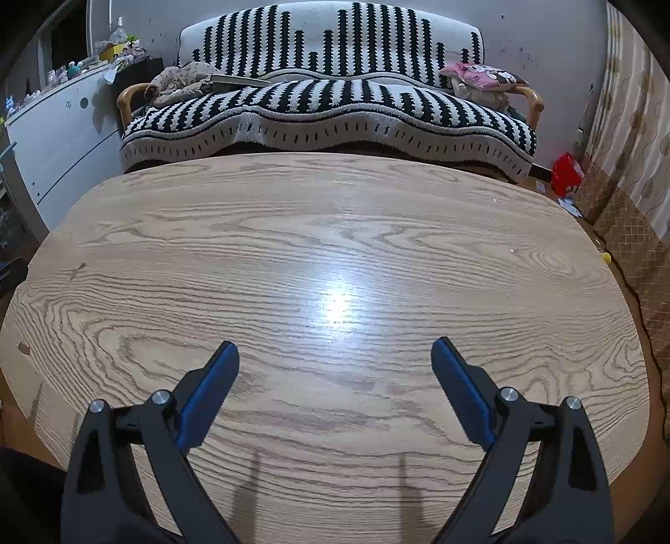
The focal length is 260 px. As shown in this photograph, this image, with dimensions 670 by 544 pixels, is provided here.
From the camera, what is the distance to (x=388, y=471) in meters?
0.134

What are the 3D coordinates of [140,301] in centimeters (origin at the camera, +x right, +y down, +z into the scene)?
(-20.4, 2.8, 21.1)

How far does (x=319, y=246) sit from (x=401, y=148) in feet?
2.015

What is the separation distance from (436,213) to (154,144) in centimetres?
94.3

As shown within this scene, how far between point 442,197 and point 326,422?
12.58 inches

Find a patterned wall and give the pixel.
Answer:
[627, 242]

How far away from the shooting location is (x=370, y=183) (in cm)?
34.4

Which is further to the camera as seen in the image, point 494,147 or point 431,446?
point 494,147

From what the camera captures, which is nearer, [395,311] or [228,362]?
[228,362]

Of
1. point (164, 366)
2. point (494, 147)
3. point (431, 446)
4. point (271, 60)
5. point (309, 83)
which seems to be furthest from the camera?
point (271, 60)

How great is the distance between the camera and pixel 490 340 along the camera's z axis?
0.197m

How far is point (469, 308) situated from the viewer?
0.219m

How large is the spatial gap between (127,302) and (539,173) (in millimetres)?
2318

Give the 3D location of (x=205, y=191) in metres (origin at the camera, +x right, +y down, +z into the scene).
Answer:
(-0.195, -0.125, 0.335)

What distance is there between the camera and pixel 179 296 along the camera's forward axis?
0.218 meters

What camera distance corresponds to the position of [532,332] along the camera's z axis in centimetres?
20.0

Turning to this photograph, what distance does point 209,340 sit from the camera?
0.192 m

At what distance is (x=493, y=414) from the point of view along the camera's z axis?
6.2 centimetres

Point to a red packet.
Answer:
(566, 172)
